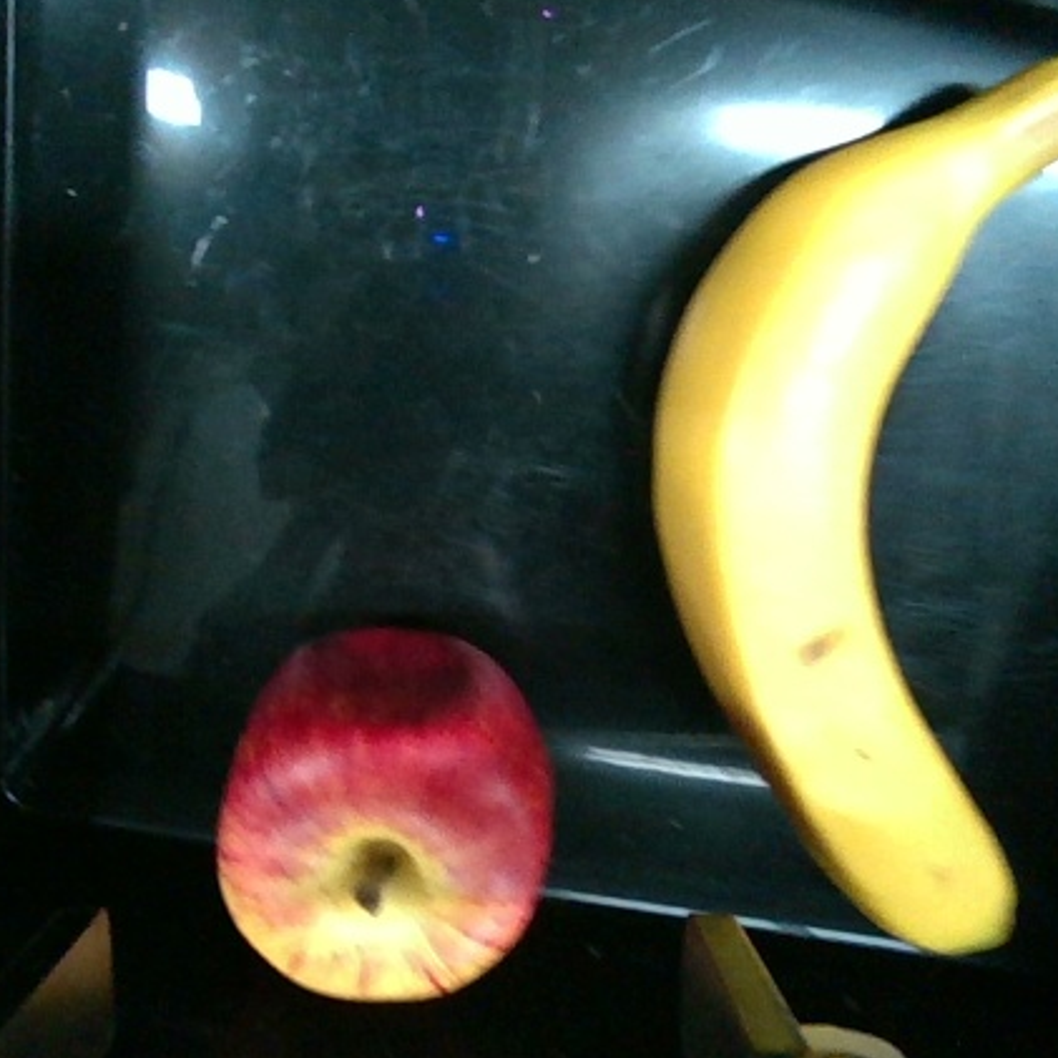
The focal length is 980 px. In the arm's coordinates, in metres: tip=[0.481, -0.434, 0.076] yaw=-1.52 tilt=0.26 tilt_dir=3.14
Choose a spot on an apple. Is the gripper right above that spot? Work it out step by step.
Apple: pixel (383, 810)
Going straight down, the gripper lands at: (401, 914)
Error right in the image ≈ -0.003 m
Error up in the image ≈ 0.021 m
Image right, in the arm's axes = (cos(yaw), sin(yaw)) = (cos(-1.52), sin(-1.52)) = (0.051, -0.999)
Image up, in the arm's axes = (-sin(yaw), cos(yaw)) = (0.999, 0.051)
Move = error right * image right + error up * image up = -0.003 * (0.051, -0.999) + 0.021 * (0.999, 0.051) = (0.021, 0.004) m
Target = tip + move = (0.481, -0.434) + (0.021, 0.004) = (0.502, -0.430) m
Length of the move = sqrt(0.021^2 + 0.004^2) = 0.021 m
Lined up (within 0.02 m)? 0.021 >= 0.02, so no
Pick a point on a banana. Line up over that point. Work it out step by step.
Banana: pixel (802, 486)
Going straight down, the gripper lands at: (401, 914)
Error right in the image ≈ 0.075 m
Error up in the image ≈ 0.071 m
Image right, in the arm's axes = (cos(yaw), sin(yaw)) = (cos(-1.52), sin(-1.52)) = (0.051, -0.999)
Image up, in the arm's axes = (-sin(yaw), cos(yaw)) = (0.999, 0.051)
Move = error right * image right + error up * image up = 0.075 * (0.051, -0.999) + 0.071 * (0.999, 0.051) = (0.075, -0.071) m
Target = tip + move = (0.481, -0.434) + (0.075, -0.071) = (0.556, -0.505) m
Length of the move = sqrt(0.075^2 + (-0.071)^2) = 0.103 m
Lined up before the move (within 0.02 m)? 0.103 >= 0.02, so no
